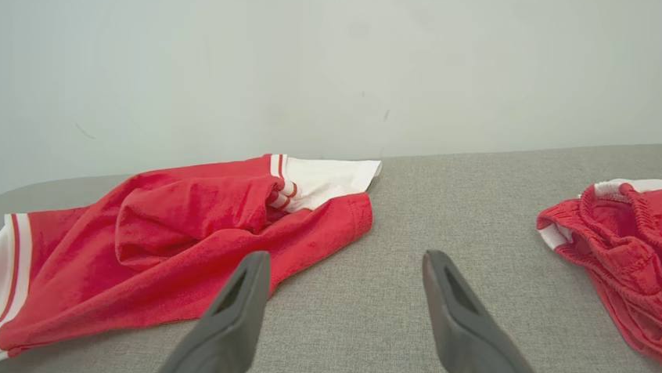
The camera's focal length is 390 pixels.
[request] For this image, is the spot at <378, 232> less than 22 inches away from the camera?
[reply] yes
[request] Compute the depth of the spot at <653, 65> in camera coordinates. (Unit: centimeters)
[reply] approx. 48 centimeters
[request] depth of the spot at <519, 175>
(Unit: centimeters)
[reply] approx. 37 centimeters
